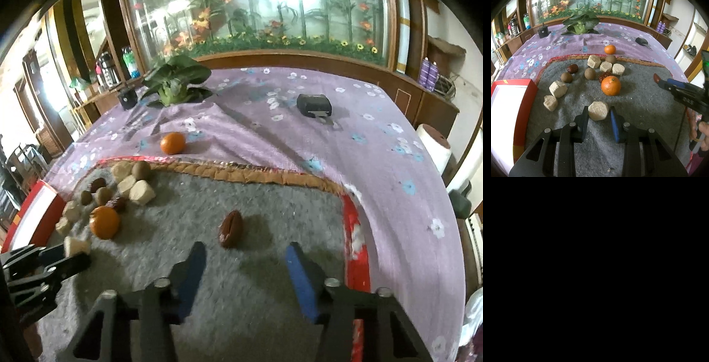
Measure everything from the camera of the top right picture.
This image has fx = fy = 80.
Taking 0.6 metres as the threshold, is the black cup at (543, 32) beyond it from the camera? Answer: Nope
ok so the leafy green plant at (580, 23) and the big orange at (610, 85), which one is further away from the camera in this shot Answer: The leafy green plant
